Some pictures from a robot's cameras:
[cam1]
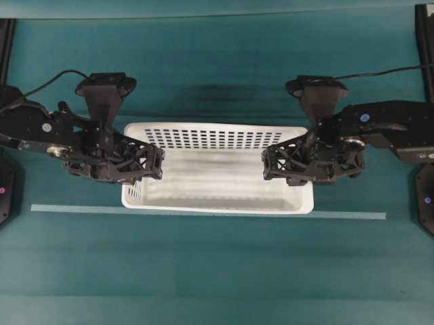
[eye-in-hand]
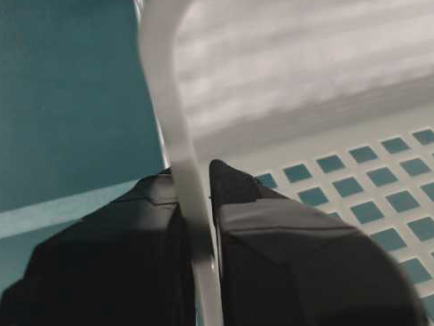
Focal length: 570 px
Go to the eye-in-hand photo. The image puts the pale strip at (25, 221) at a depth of 0.250 m.
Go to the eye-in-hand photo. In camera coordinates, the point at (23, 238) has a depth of 0.254 m.
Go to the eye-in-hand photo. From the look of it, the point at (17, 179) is 0.240 m from the camera.
